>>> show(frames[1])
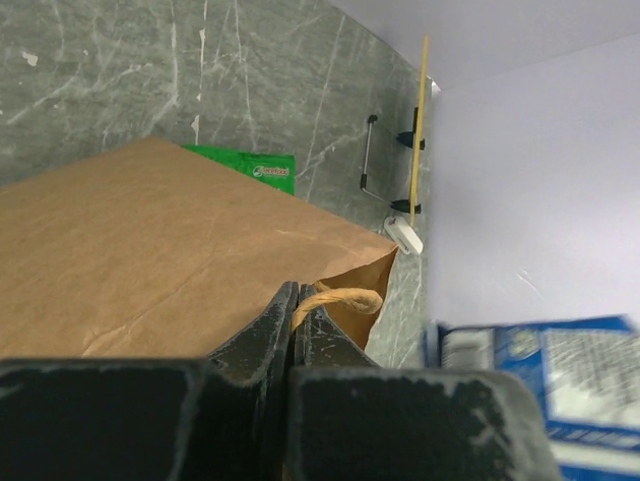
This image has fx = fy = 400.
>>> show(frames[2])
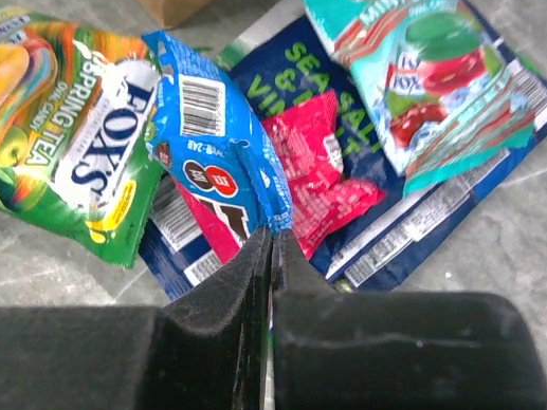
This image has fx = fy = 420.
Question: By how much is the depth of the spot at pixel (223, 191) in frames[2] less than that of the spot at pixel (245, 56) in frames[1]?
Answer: 37.3 cm.

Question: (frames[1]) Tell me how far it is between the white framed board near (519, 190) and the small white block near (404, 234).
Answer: 27.7 cm.

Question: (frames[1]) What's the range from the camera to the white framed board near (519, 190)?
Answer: 84.5 cm.

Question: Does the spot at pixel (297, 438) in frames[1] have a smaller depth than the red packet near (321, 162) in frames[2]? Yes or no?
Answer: Yes.

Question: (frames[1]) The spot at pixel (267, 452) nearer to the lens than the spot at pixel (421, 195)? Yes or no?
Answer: Yes.

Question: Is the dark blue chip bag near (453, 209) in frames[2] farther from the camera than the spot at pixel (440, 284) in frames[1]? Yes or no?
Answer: No.

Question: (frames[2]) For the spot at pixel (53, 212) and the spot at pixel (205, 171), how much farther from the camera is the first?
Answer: 4.2 cm.

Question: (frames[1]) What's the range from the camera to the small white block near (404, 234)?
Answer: 79.4 cm.

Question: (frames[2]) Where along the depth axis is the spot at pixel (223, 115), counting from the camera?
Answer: 18.9 cm.

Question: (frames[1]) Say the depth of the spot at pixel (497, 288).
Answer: 86.4 cm.

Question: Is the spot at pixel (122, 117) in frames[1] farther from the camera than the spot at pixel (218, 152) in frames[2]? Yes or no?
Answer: Yes.

